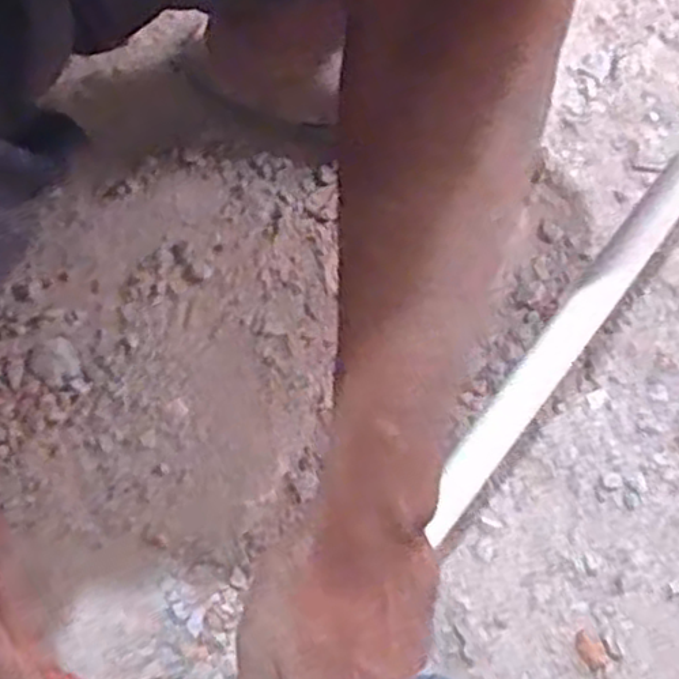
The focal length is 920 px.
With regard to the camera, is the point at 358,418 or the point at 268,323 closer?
the point at 358,418

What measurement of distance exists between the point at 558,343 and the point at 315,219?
0.209 metres

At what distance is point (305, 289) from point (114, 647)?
0.812 ft

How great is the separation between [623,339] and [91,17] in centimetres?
40.0

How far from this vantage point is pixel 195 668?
527 millimetres

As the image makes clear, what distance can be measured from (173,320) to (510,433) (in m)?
0.232

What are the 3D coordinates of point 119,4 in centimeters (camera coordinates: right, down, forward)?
(-11.1, -16.9, 44.8)

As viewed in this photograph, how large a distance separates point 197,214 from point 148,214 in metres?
0.034

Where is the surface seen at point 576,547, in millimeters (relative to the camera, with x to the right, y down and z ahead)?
(145, 127, 587)

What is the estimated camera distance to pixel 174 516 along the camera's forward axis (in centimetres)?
54.8

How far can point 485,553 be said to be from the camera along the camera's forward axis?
0.578 metres

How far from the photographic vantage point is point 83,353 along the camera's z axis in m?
0.574

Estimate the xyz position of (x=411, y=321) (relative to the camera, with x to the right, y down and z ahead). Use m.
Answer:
(0.026, -0.007, 0.347)

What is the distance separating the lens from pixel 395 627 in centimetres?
41.8

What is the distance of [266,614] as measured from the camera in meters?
0.409

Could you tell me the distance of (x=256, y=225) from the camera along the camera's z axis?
627mm

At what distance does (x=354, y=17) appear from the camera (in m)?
0.332

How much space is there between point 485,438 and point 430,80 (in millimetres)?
225

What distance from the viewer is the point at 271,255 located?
2.040 feet
